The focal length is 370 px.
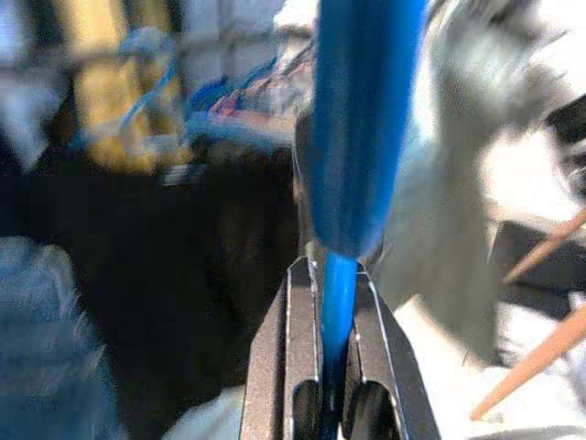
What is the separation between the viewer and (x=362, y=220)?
6.8 cm

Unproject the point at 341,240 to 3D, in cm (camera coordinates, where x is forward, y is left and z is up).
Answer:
(7.3, -0.9, -0.4)

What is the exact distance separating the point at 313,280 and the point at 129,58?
47.1 centimetres

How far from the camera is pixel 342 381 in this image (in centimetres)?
7.8

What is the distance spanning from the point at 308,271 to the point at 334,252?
18 millimetres

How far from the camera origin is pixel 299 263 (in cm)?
9.7

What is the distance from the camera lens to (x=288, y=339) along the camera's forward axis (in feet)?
0.246

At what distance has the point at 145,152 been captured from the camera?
481mm

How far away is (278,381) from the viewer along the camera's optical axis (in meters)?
0.067

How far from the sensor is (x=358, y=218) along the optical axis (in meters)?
0.068

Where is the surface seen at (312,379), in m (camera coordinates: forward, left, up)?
(0.067, -0.003, -0.029)

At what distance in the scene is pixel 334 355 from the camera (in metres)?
0.077

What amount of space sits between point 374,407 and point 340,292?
0.071 ft

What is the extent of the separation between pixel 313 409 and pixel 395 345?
2.0 centimetres

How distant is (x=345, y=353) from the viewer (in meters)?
0.077

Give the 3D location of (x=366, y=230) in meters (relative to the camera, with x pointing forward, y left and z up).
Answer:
(0.070, -0.013, -0.002)

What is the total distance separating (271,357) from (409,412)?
0.086 ft

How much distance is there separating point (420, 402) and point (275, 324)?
0.032m
